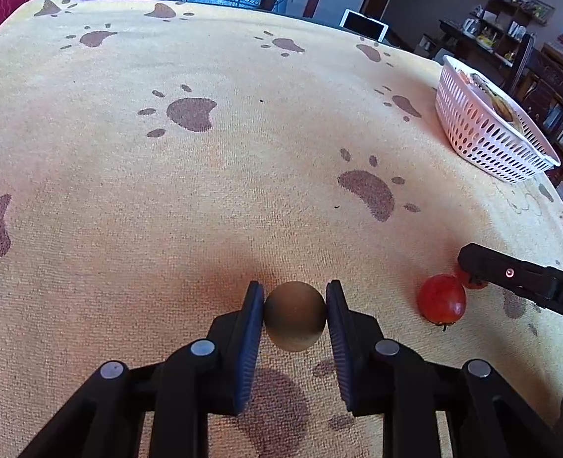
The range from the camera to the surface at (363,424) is 0.118 metres.
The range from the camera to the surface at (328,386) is 0.127 metres.
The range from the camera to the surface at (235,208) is 0.170 metres.
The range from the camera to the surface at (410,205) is 0.215 metres.
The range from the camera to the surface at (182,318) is 0.127 metres.
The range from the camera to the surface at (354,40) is 0.396 metres.
